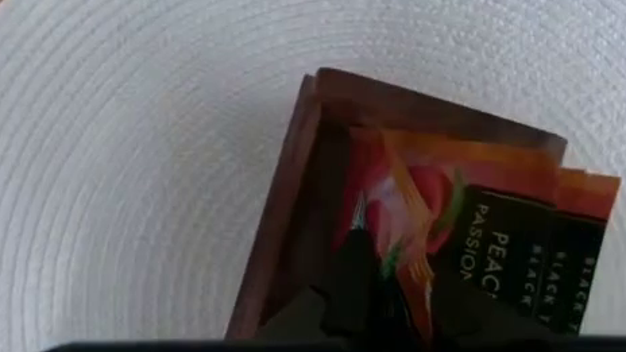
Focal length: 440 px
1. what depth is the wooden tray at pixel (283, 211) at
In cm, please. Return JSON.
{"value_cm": 12.3}
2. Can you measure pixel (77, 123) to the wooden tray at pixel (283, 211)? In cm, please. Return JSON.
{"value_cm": 10.5}
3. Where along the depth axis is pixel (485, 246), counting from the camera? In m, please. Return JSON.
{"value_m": 0.105}
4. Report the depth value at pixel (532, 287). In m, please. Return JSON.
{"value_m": 0.103}
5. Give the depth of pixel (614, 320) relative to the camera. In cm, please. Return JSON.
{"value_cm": 17.1}
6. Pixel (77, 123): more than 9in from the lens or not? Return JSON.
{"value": false}
